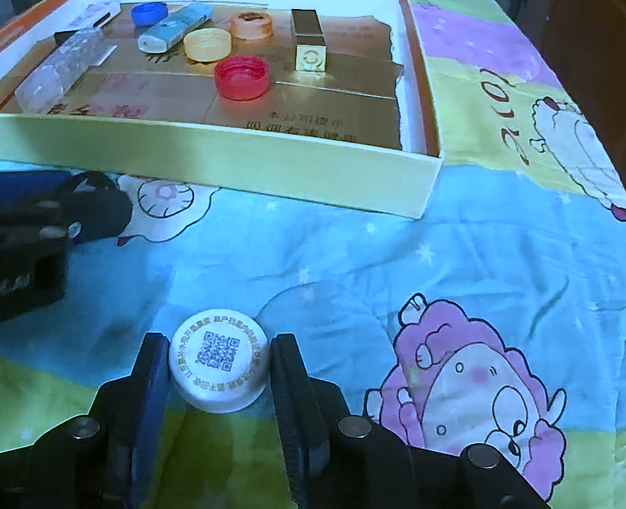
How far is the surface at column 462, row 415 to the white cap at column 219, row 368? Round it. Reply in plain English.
The direct distance between the surface at column 462, row 415 and the white cap at column 219, row 368 works out to 8 cm.

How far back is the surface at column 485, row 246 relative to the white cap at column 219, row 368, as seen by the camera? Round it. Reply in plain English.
The depth of the surface at column 485, row 246 exceeds that of the white cap at column 219, row 368 by 6 cm.

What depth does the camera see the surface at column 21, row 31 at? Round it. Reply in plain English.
Looking through the camera, the surface at column 21, row 31 is about 25 cm away.

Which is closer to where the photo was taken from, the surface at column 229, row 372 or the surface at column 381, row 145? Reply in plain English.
Between the surface at column 229, row 372 and the surface at column 381, row 145, the one that comes first in depth is the surface at column 229, row 372.

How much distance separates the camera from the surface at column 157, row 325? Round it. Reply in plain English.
The surface at column 157, row 325 has a depth from the camera of 14 cm.

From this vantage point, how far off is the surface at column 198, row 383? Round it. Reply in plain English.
Measured from the camera, the surface at column 198, row 383 is 11 cm away.

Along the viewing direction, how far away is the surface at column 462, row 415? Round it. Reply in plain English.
The distance from the camera to the surface at column 462, row 415 is 13 cm.

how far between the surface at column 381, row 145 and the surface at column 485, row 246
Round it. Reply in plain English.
The actual distance between the surface at column 381, row 145 and the surface at column 485, row 246 is close to 7 cm.

